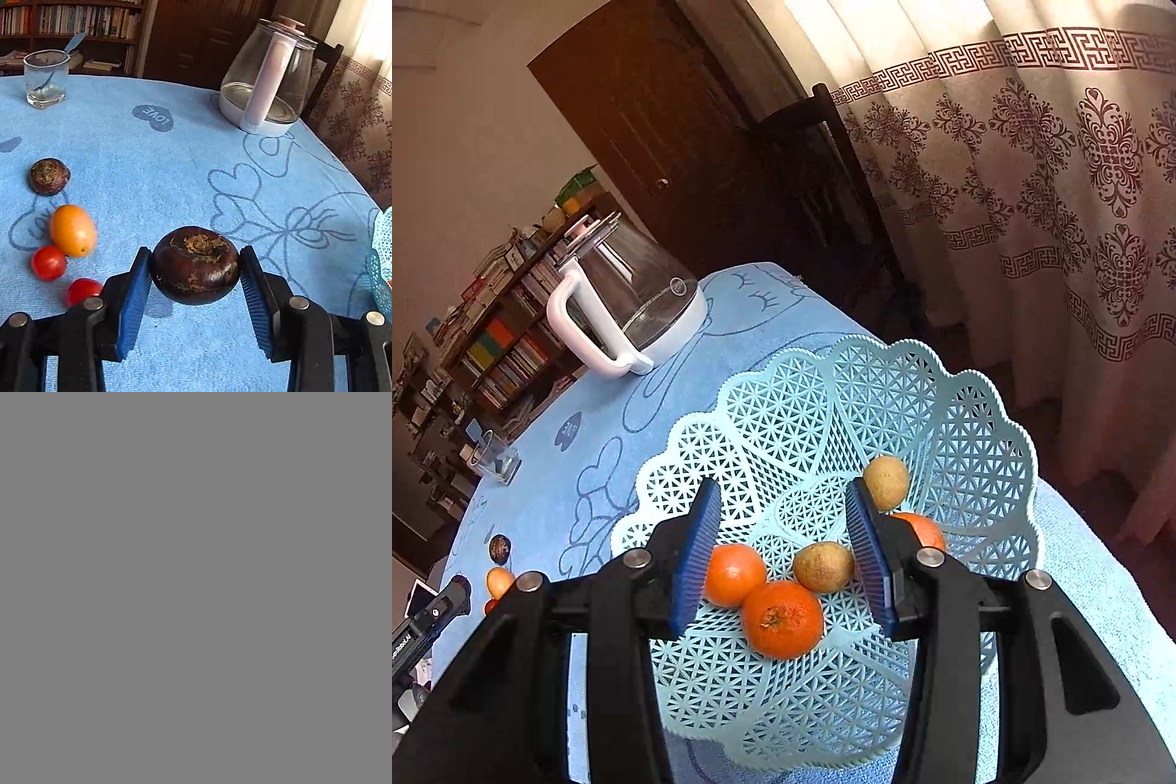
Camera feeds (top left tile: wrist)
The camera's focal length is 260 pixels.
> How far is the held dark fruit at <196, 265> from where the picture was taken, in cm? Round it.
10
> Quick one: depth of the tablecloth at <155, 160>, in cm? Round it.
30
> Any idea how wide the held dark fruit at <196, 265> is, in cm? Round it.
4
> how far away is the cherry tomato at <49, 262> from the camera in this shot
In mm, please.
161
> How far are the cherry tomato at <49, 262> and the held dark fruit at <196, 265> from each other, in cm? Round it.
12
